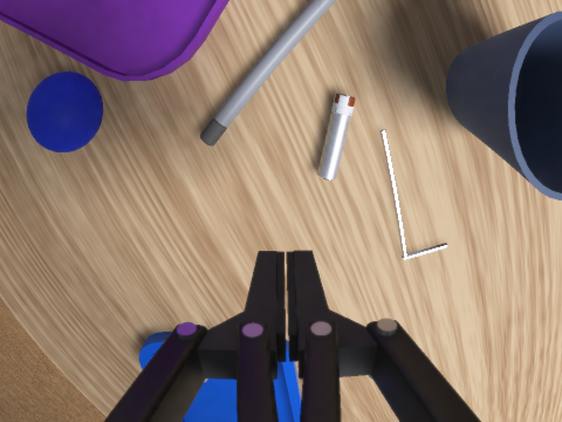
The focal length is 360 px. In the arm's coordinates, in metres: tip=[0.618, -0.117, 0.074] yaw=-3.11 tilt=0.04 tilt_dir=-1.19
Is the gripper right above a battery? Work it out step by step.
Battery: at (336, 136)
Where the gripper would land: (286, 183)
Error right in the image ≈ 0.026 m
Error up in the image ≈ 0.028 m
Image right, in the arm's axes = (cos(yaw), sin(yaw)) = (cos(-3.11), sin(-3.11)) = (-1.000, -0.032)
Image up, in the arm's axes = (-sin(yaw), cos(yaw)) = (0.032, -1.000)
Move = error right × image right + error up × image up = 0.026 × (-1.000, -0.032) + 0.028 × (0.032, -1.000) = (-0.025, -0.029) m
New position = tip + move = (0.618, -0.117) + (-0.025, -0.029) = (0.593, -0.146) m
Distance to move = √((-0.025)² + (-0.029)²) = 0.038 m
Lined up (within 0.02 m)? 0.038 ≥ 0.02, so no
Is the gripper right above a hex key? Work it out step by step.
Hex key: at (398, 205)
Where the gripper would land: (286, 183)
Error right in the image ≈ 0.064 m
Error up in the image ≈ -0.012 m
Image right, in the arm's axes = (cos(yaw), sin(yaw)) = (cos(-3.11), sin(-3.11)) = (-1.000, -0.032)
Image up, in the arm's axes = (-sin(yaw), cos(yaw)) = (0.032, -1.000)
Move = error right × image right + error up × image up = 0.064 × (-1.000, -0.032) + (-0.012) × (0.032, -1.000) = (-0.064, 0.010) m
New position = tip + move = (0.618, -0.117) + (-0.064, 0.010) = (0.554, -0.107) m
Distance to move = √((-0.064)² + 0.010²) = 0.065 m
Lined up (within 0.02 m)? 0.065 ≥ 0.02, so no
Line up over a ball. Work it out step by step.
Ball: at (64, 111)
Where the gripper would land: (286, 183)
Error right in the image ≈ -0.102 m
Error up in the image ≈ 0.052 m
Image right, in the arm's axes = (cos(yaw), sin(yaw)) = (cos(-3.11), sin(-3.11)) = (-1.000, -0.032)
Image up, in the arm's axes = (-sin(yaw), cos(yaw)) = (0.032, -1.000)
Move = error right × image right + error up × image up = -0.102 × (-1.000, -0.032) + 0.052 × (0.032, -1.000) = (0.104, -0.049) m
New position = tip + move = (0.618, -0.117) + (0.104, -0.049) = (0.722, -0.166) m
Distance to move = √(0.104² + (-0.049)²) = 0.115 m
Lined up already (within 0.02 m)? 0.115 ≥ 0.02, so no
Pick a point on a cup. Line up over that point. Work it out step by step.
Cup: at (552, 101)
Where the gripper would land: (286, 183)
Error right in the image ≈ 0.142 m
Error up in the image ≈ 0.056 m
Image right, in the arm's axes = (cos(yaw), sin(yaw)) = (cos(-3.11), sin(-3.11)) = (-1.000, -0.032)
Image up, in the arm's axes = (-sin(yaw), cos(yaw)) = (0.032, -1.000)
Move = error right × image right + error up × image up = 0.142 × (-1.000, -0.032) + 0.056 × (0.032, -1.000) = (-0.140, -0.061) m
New position = tip + move = (0.618, -0.117) + (-0.140, -0.061) = (0.478, -0.178) m
Distance to move = √((-0.140)² + (-0.061)²) = 0.153 m
Lined up already (within 0.02 m)? 0.153 ≥ 0.02, so no
